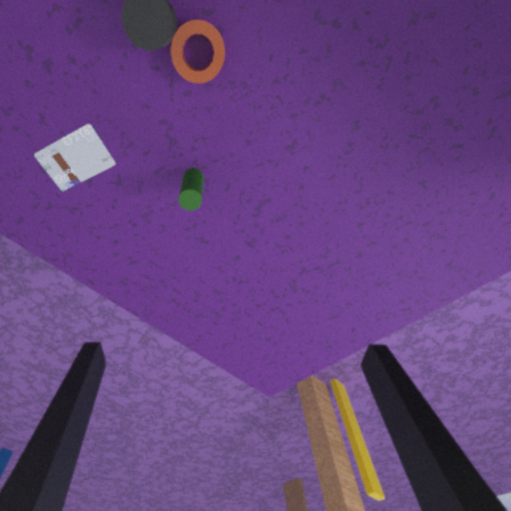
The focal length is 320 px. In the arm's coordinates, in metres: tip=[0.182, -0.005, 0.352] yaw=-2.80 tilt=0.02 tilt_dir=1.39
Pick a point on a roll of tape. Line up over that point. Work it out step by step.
Roll of tape: at (181, 60)
Going straight down, the gripper lands at: (221, 134)
Offset right in the picture ~ -0.042 m
Offset up in the picture ~ 0.076 m
Picture right, in the arm's axes = (cos(yaw), sin(yaw)) = (cos(-2.80), sin(-2.80)) = (-0.942, -0.335)
Picture up, in the arm's axes = (-sin(yaw), cos(yaw)) = (0.335, -0.942)
Move = offset right * picture right + offset up * picture up = -0.042 * (-0.942, -0.335) + 0.076 * (0.335, -0.942) = (0.065, -0.058) m
Target = tip + move = (0.182, -0.005) + (0.065, -0.058) = (0.247, -0.063) m
Length of the move = sqrt(0.065**2 + (-0.058)**2) = 0.087 m
Lined up already (within 0.02 m)? 0.087 >= 0.02, so no
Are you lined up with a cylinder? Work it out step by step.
Cylinder: at (192, 189)
Going straight down, the gripper lands at: (221, 134)
Offset right in the picture ~ -0.031 m
Offset up in the picture ~ -0.041 m
Picture right, in the arm's axes = (cos(yaw), sin(yaw)) = (cos(-2.80), sin(-2.80)) = (-0.942, -0.335)
Picture up, in the arm's axes = (-sin(yaw), cos(yaw)) = (0.335, -0.942)
Move = offset right * picture right + offset up * picture up = -0.031 * (-0.942, -0.335) + (-0.041) * (0.335, -0.942) = (0.015, 0.049) m
Target = tip + move = (0.182, -0.005) + (0.015, 0.049) = (0.197, 0.044) m
Length of the move = sqrt(0.015**2 + 0.049**2) = 0.051 m
Lined up (within 0.02 m)? 0.051 >= 0.02, so no
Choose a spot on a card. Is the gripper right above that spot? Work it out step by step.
Card: at (75, 157)
Going straight down, the gripper lands at: (221, 134)
Offset right in the picture ~ -0.181 m
Offset up in the picture ~ -0.030 m
Picture right, in the arm's axes = (cos(yaw), sin(yaw)) = (cos(-2.80), sin(-2.80)) = (-0.942, -0.335)
Picture up, in the arm's axes = (-sin(yaw), cos(yaw)) = (0.335, -0.942)
Move = offset right * picture right + offset up * picture up = -0.181 * (-0.942, -0.335) + (-0.030) * (0.335, -0.942) = (0.160, 0.089) m
Target = tip + move = (0.182, -0.005) + (0.160, 0.089) = (0.342, 0.084) m
Length of the move = sqrt(0.160**2 + 0.089**2) = 0.183 m
Lined up (within 0.02 m)? 0.183 >= 0.02, so no
